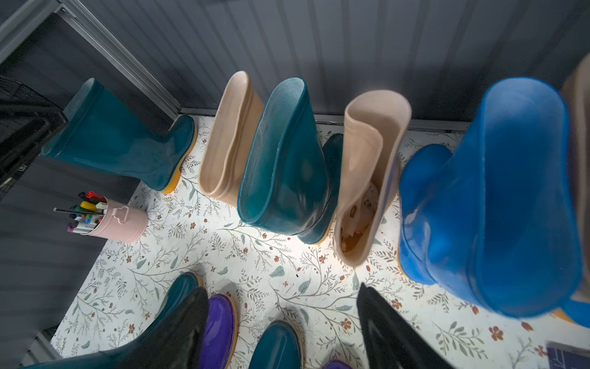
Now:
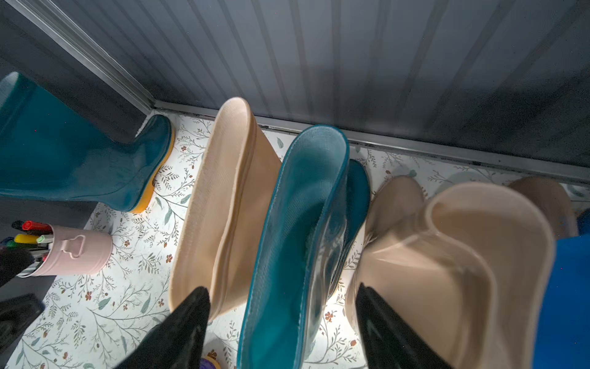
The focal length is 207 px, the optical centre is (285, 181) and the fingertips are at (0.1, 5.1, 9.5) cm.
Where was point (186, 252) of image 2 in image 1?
[207, 167]
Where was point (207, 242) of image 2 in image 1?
[220, 158]
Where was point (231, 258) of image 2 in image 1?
[235, 165]
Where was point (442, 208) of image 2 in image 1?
[354, 108]
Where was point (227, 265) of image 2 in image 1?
[233, 169]
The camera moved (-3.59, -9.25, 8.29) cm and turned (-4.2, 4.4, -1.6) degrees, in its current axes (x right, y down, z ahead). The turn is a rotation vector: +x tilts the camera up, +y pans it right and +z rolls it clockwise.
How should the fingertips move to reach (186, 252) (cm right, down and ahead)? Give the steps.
Same point in image 1: (207, 167)
Lens distortion: small, but non-square pixels can throw off triangulation
Depth by eye ≈ 15.2 cm
Right of the camera ≈ -7.2 cm
Down from the camera ≈ 4.9 cm
Offset = (right, down, depth) − fingertips = (-7.2, 4.9, 15.2) − (0.1, 5.1, 9.5) = (-7.3, -0.2, 5.7) cm
Between the fingers? no
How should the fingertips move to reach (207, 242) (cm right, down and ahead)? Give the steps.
Same point in image 1: (220, 158)
Lens distortion: small, but non-square pixels can throw off triangulation
Depth by eye ≈ 15.3 cm
Right of the camera ≈ -5.8 cm
Down from the camera ≈ 4.2 cm
Offset = (right, down, depth) − fingertips = (-5.8, 4.2, 15.3) − (0.1, 5.1, 9.5) = (-5.9, -0.9, 5.8) cm
Between the fingers? no
